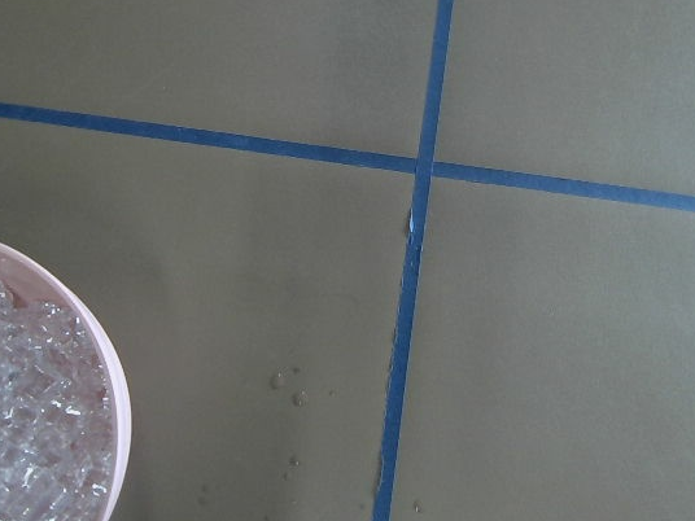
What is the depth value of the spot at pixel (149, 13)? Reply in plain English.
In this image, the depth of the spot at pixel (149, 13) is roughly 40.0 centimeters.
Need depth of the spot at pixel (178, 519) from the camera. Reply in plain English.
The spot at pixel (178, 519) sits 35.7 centimeters from the camera.
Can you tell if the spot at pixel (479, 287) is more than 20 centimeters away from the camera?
Yep
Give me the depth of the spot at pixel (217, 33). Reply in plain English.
The estimated depth of the spot at pixel (217, 33) from the camera is 39.9 centimeters.
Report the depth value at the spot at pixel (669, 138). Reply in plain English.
The range from the camera to the spot at pixel (669, 138) is 39.4 centimeters.
